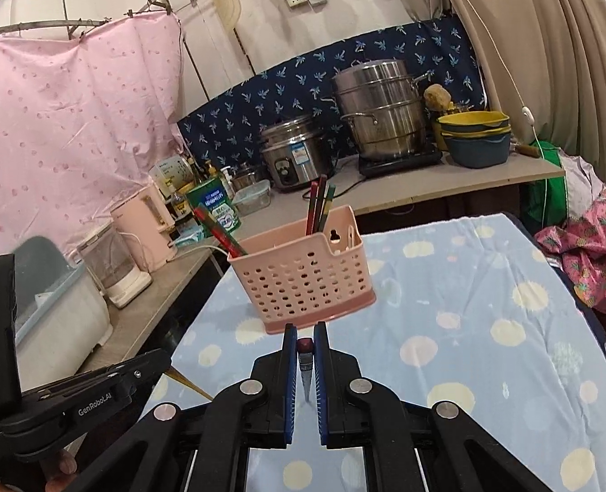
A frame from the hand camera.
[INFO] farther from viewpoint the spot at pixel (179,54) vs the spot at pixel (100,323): the spot at pixel (179,54)
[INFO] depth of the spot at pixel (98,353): 476 mm
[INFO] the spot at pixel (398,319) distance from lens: 366 mm
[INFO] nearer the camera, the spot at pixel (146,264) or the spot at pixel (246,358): the spot at pixel (246,358)
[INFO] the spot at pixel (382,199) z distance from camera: 699 mm
